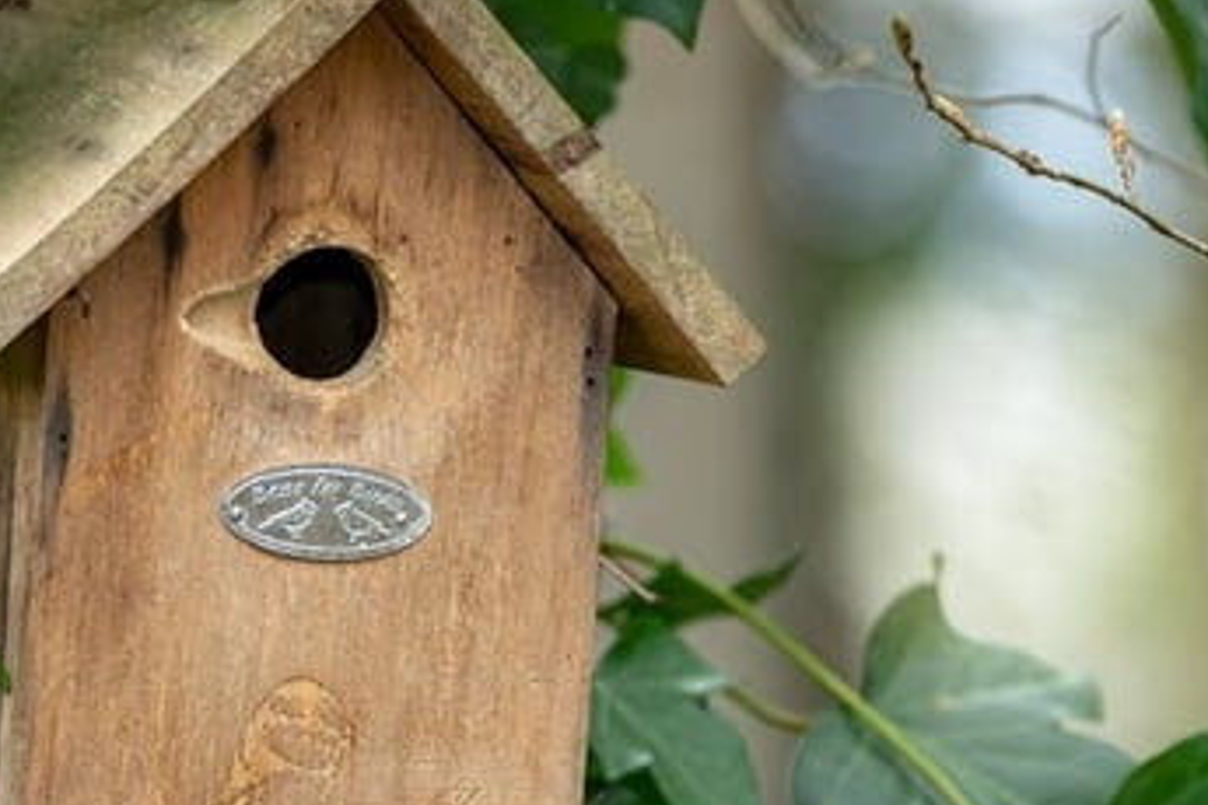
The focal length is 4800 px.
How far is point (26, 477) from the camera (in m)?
0.881
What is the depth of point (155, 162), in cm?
87.2
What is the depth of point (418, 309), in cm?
91.5
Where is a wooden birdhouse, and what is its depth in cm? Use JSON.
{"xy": [236, 558], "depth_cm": 89.6}
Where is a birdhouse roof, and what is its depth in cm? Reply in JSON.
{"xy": [173, 110], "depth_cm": 87.5}
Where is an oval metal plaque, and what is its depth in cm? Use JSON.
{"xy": [327, 512], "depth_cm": 90.5}
